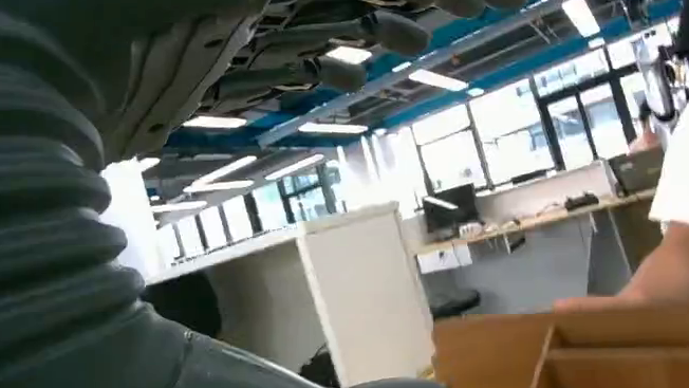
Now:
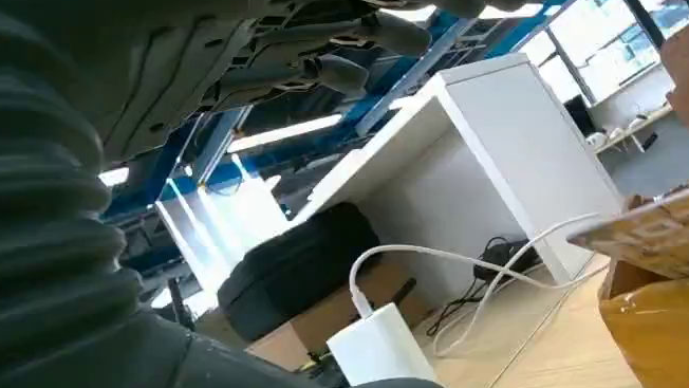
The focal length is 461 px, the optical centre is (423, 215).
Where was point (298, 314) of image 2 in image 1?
hidden
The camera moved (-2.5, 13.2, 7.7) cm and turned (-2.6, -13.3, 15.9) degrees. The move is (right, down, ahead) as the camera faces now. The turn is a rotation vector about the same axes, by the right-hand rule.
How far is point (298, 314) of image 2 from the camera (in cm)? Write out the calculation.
Same point in image 1: hidden, so can't triangulate
Depth by eye ≈ 53.1 cm
